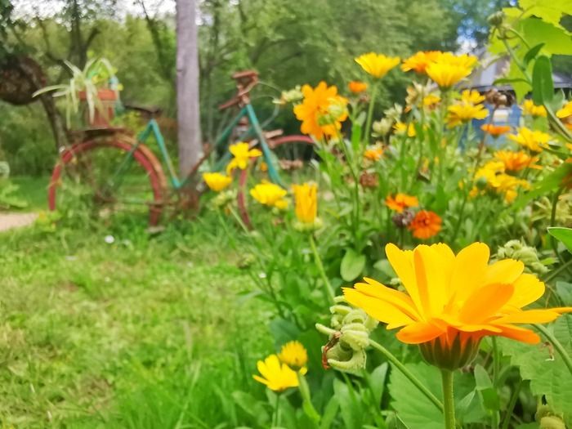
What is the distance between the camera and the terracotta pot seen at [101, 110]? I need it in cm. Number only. 470.5
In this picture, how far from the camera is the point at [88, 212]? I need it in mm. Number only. 4650
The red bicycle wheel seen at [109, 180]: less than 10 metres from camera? Yes.
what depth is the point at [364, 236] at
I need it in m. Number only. 2.407
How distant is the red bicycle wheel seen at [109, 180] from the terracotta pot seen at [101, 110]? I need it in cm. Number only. 40.6
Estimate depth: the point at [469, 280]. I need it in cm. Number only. 148.1
